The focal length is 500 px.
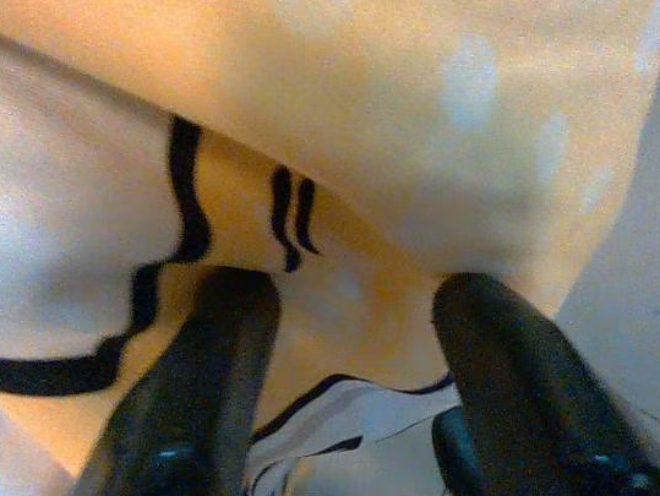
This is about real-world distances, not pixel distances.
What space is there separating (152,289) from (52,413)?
3.1 centimetres

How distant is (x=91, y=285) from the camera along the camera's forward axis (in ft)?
0.241

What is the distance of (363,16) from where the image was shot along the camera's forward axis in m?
0.061

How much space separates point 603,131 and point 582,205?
15mm

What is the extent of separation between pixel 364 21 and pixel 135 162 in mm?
35

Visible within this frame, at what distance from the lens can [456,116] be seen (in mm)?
72

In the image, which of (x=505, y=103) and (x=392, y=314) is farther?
(x=392, y=314)

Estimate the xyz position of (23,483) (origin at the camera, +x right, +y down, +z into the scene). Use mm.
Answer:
(-66, 51, 105)

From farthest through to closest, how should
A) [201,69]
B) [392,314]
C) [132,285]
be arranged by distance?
[392,314] → [132,285] → [201,69]

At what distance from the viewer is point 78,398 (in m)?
0.088

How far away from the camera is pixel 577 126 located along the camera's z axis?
9.0cm

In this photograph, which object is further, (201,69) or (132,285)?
(132,285)

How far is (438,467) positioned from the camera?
0.599m

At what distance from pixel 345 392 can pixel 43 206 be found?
95mm

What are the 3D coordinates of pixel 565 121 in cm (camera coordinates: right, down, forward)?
(4.1, -2.2, 8.7)

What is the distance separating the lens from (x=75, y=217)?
0.067 m

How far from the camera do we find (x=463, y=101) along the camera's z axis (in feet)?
0.236
